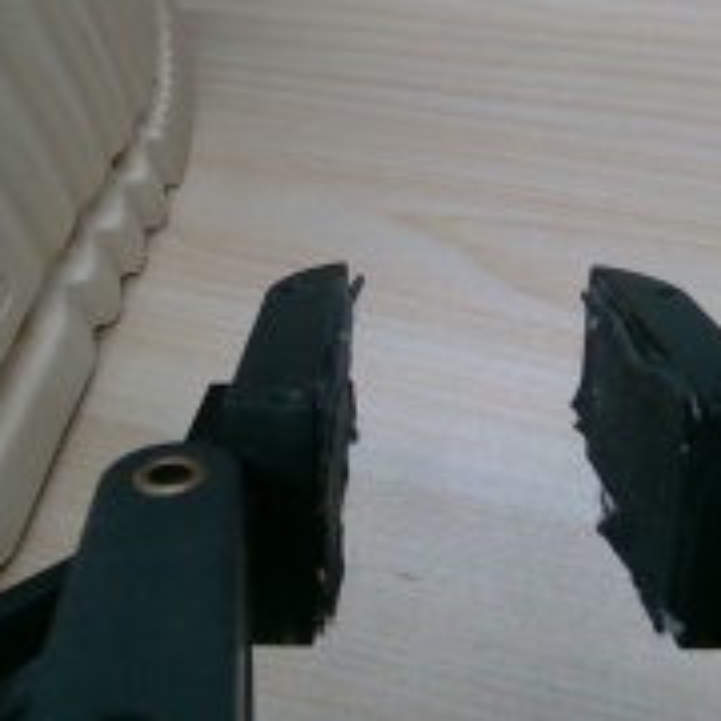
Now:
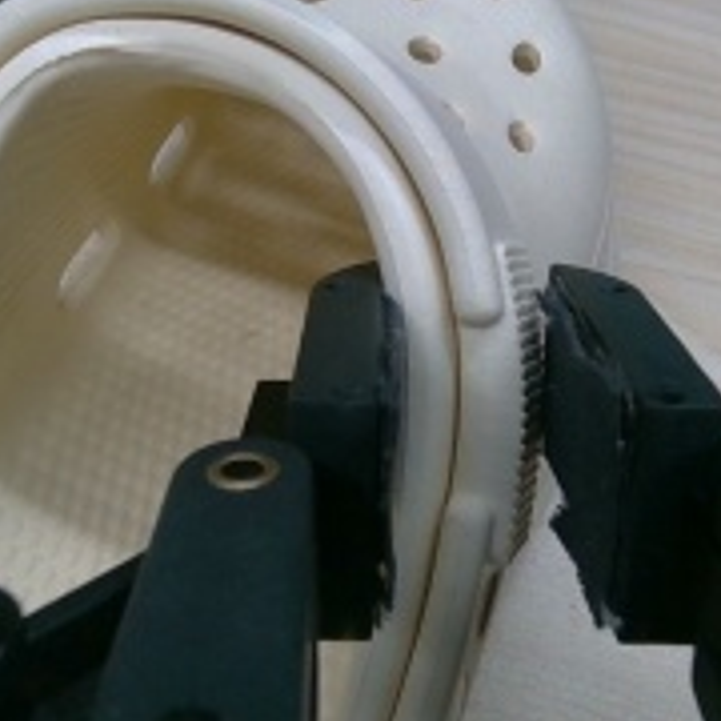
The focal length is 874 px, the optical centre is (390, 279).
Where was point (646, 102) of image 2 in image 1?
[469, 60]
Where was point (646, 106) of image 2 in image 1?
[469, 64]
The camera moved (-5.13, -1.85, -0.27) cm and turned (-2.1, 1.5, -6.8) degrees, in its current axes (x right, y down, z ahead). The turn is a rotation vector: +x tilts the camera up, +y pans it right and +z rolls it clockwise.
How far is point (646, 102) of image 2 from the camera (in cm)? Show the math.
In image 1: (469, 60)
Lens distortion: small
Corrected for the turn = (469, 60) rotated by (2.1, -1.5, 6.8) degrees = (474, 36)
Shift in x = 474 - 646 = -172 px
Pixels from centre = 474 - 390 = 84 px
Depth = (focal length × move right - pixels from centre × move ahead) / shift = (874 × (-5.13) - 84 × (-0.27)) / (-172) = (-4483.62 - (-22.68)) / (-172) = -4460.94 / (-172) = 25.9 cm
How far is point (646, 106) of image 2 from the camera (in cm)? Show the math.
In image 1: (469, 64)
Lens distortion: small
Corrected for the turn = (469, 64) rotated by (2.1, -1.5, 6.8) degrees = (474, 40)
Shift in x = 474 - 646 = -172 px
Pixels from centre = 474 - 390 = 84 px
Depth = (focal length × move right - pixels from centre × move ahead) / shift = (874 × (-5.13) - 84 × (-0.27)) / (-172) = (-4483.62 - (-22.68)) / (-172) = -4460.94 / (-172) = 25.9 cm
